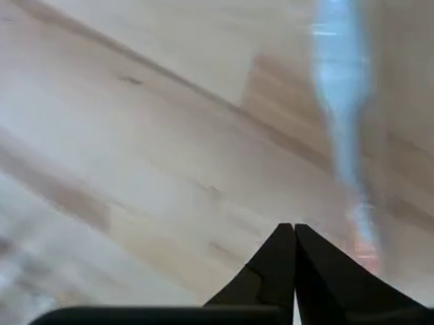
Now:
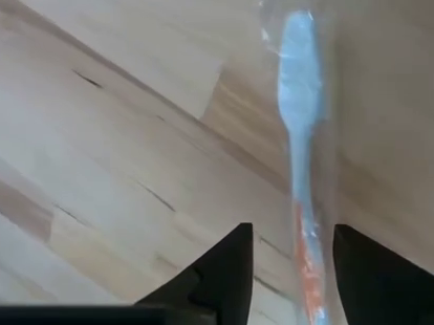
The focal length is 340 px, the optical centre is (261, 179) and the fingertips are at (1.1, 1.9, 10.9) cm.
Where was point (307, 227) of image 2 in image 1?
[356, 209]
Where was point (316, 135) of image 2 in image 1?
[362, 114]
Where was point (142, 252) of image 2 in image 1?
[195, 239]
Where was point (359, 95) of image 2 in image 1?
[406, 69]
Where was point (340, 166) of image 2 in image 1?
[390, 145]
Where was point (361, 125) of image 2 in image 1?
[410, 100]
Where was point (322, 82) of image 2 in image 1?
[366, 58]
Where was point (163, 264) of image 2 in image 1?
[216, 249]
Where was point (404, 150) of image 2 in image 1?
out of view
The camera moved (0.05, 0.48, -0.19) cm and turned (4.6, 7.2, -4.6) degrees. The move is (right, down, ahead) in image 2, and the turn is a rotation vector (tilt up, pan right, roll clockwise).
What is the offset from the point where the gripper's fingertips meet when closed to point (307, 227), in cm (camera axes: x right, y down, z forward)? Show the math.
Match in image 1: (356, 209)
Lens distortion: small
With the camera's turn undone = (356, 209) rotated by (-4.6, -7.2, 4.6) degrees = (308, 241)
Parallax in y = 241 - 227 = 14 px
Pixels from centre = 241 - 179 = 62 px
Depth = (focal length * move down - pixels from centre * move ahead) / parallax = (340 * 0.48 - 62 * (-0.19)) / 14 = (163.2 - (-11.78)) / 14 = 174.98 / 14 = 12.5 cm
Right of the camera = (x - centre x) * depth / focal length = (307 - 261) * 12.5 / 340 = 1.7 cm
Down from the camera = (y - centre y) * depth / focal length = (227 - 179) * 12.5 / 340 = 1.8 cm
From the fingertips = (right, down, depth) - fingertips = (1.7, 1.8, 12.5) - (1.1, 1.9, 10.9) = (0.6, -0.1, 1.6) cm
Would closing now pinch that exact spot? no
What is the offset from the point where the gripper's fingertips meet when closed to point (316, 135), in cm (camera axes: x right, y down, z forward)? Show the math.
Match in image 1: (362, 114)
Lens distortion: small
With the camera's turn undone = (362, 114) rotated by (-4.6, -7.2, 4.6) degrees = (320, 150)
Parallax in y = 150 - 135 = 15 px
Pixels from centre = 150 - 179 = -29 px
Depth = (focal length * move down - pixels from centre * move ahead) / parallax = (340 * 0.48 - (-29) * (-0.19)) / 15 = (163.2 - 5.51) / 15 = 157.69 / 15 = 10.5 cm
Right of the camera = (x - centre x) * depth / focal length = (316 - 261) * 10.5 / 340 = 1.7 cm
Down from the camera = (y - centre y) * depth / focal length = (135 - 179) * 10.5 / 340 = -1.4 cm
From the fingertips = (right, down, depth) - fingertips = (1.7, -1.4, 10.5) - (1.1, 1.9, 10.9) = (0.6, -3.3, -0.4) cm
Would closing now pinch that exact spot? no
